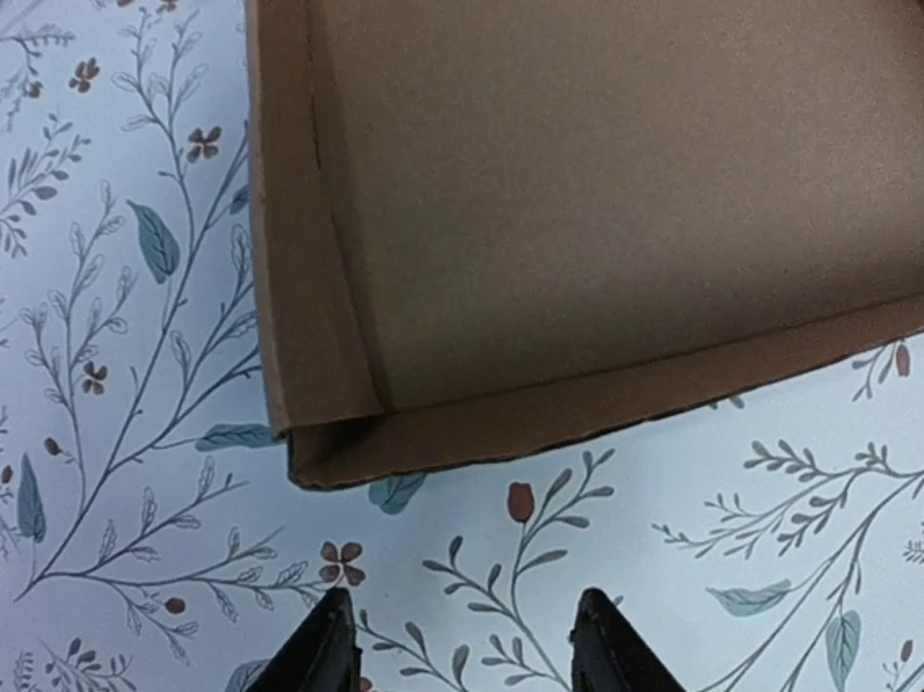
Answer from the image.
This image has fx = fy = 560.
Query: I need the offset from my fingertips to the box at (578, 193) along my own left/right, up/down and forward/back axes. (in centimeters)
Result: Right: 3.2 centimetres, then up: 5.8 centimetres, then forward: 9.5 centimetres
